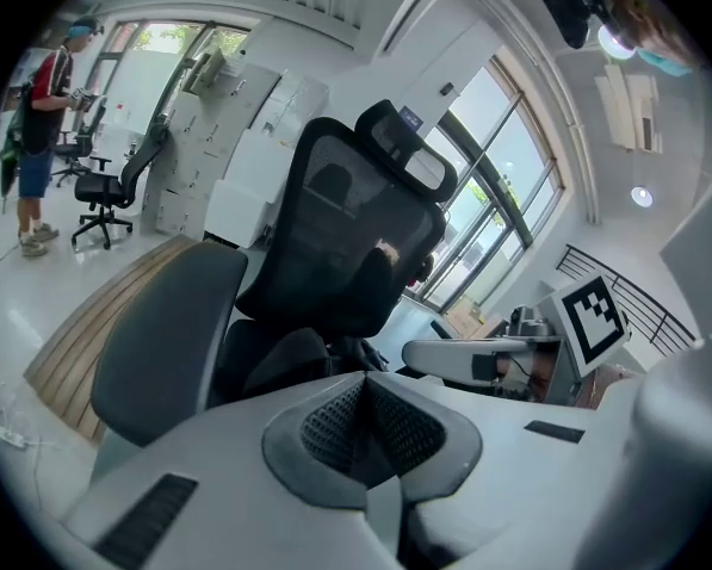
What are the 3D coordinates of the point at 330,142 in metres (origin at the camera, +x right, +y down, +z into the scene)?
(-0.063, -0.347, 0.373)

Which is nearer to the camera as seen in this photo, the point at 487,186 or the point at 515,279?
the point at 487,186

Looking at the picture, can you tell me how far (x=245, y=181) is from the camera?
4.333 ft

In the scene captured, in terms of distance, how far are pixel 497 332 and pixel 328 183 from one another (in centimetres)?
332.7

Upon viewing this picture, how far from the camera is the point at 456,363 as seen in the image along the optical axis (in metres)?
0.126

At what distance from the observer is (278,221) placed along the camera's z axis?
0.393 m

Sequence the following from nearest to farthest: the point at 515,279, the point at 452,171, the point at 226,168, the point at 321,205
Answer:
the point at 321,205, the point at 452,171, the point at 226,168, the point at 515,279

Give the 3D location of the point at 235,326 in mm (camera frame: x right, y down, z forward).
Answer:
(-332, 112, 442)

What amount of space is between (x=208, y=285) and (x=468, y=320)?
12.301ft

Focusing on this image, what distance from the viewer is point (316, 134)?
352mm

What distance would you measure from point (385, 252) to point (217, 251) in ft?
1.429

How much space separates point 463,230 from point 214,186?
11.452ft

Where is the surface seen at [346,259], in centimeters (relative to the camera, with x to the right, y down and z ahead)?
(-2.7, -7.2, 50.2)

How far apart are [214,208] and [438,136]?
2.884 m

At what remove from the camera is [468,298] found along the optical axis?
3282 mm

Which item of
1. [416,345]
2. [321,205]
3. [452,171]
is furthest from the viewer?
[452,171]

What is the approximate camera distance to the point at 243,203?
55.25 inches

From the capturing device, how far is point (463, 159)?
7.167 feet

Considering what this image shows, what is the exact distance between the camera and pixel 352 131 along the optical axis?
38.2 centimetres

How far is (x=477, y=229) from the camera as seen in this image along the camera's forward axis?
2790mm

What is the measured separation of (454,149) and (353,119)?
1.601 m

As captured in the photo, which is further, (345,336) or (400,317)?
(400,317)

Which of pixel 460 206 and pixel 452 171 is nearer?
pixel 452 171
